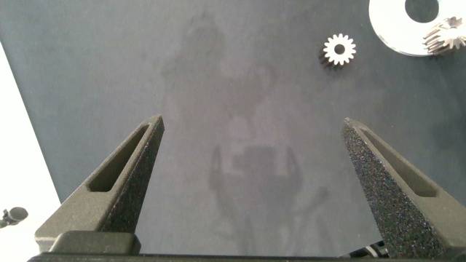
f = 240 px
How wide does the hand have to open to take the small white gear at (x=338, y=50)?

4.3 cm

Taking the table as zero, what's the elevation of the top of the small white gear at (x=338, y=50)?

2.6 cm

